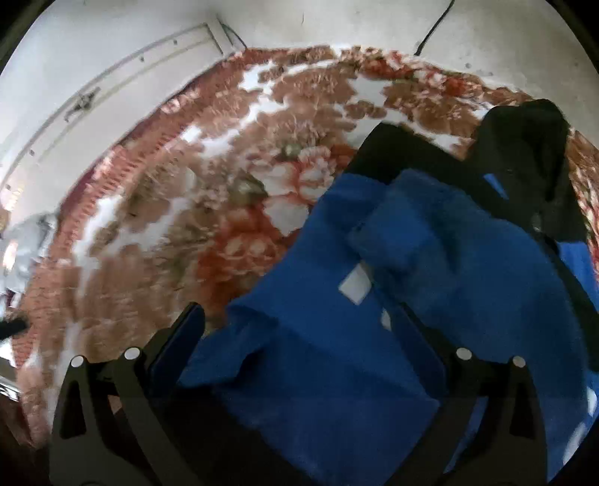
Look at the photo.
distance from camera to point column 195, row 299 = 21 cm
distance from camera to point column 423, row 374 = 7 cm
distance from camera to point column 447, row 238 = 13 cm
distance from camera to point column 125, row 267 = 25 cm
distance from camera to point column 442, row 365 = 6 cm
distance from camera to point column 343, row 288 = 17 cm
